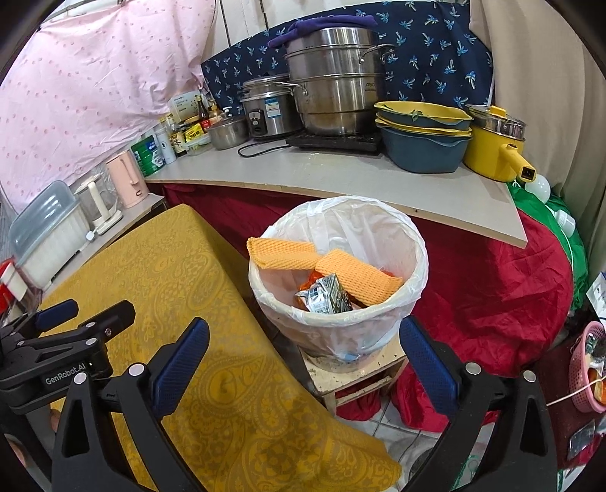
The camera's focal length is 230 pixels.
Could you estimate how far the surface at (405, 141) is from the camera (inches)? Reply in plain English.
About 15.8 in.

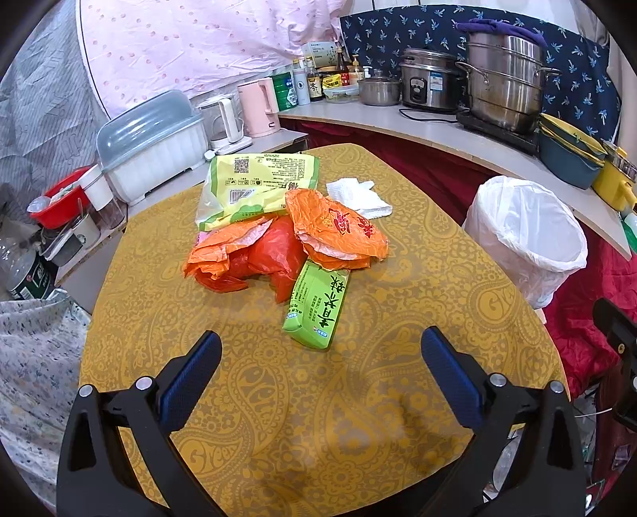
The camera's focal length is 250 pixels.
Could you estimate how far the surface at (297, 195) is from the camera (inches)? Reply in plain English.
About 9.9 in.

